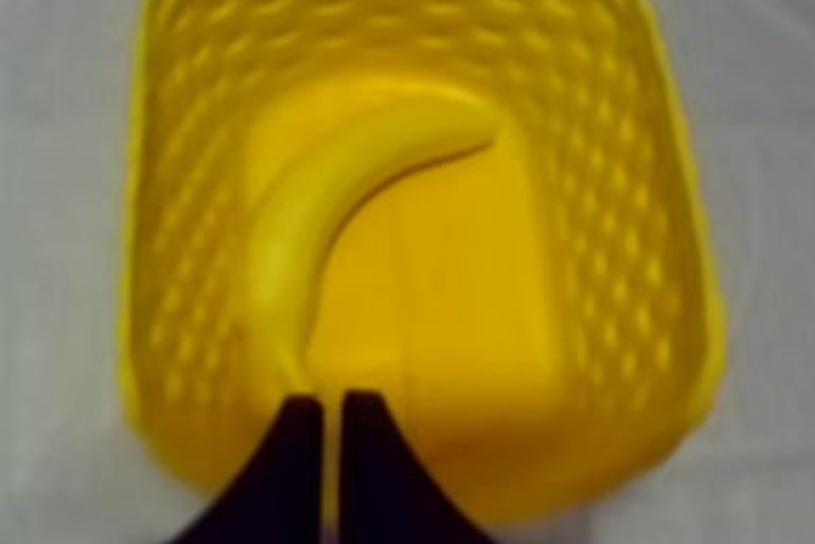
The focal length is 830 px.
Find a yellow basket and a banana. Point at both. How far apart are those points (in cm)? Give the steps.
Yellow basket: pixel (625, 185), depth ≈ 29.7 cm
Banana: pixel (340, 185), depth ≈ 33.9 cm
Offset across the image ≈ 10.7 cm
Depth offset = 33.9 - 29.7 = 4.2 cm
Distance = sqrt(offset across the image^2 + depth offset^2) = sqrt(10.7^2 + 4.2^2) = 11.5 cm
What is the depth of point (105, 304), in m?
0.33
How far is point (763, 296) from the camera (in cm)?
34.8
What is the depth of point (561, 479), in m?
0.25
